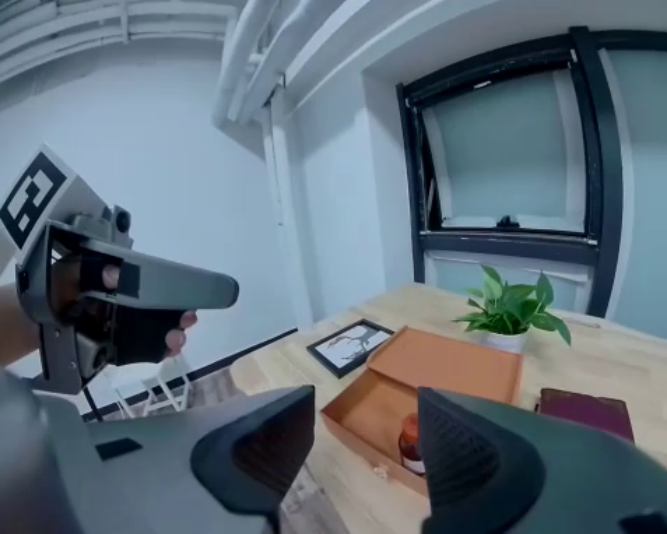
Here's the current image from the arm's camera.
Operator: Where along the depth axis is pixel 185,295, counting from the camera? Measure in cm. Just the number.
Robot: 12.1
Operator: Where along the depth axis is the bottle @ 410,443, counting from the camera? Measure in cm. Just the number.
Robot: 17.3
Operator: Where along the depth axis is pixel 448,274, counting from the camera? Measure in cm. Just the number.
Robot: 109.9
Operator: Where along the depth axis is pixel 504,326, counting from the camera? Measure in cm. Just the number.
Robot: 29.9
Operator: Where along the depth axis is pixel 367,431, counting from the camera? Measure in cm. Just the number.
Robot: 27.4
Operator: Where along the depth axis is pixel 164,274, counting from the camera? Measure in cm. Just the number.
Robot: 11.3
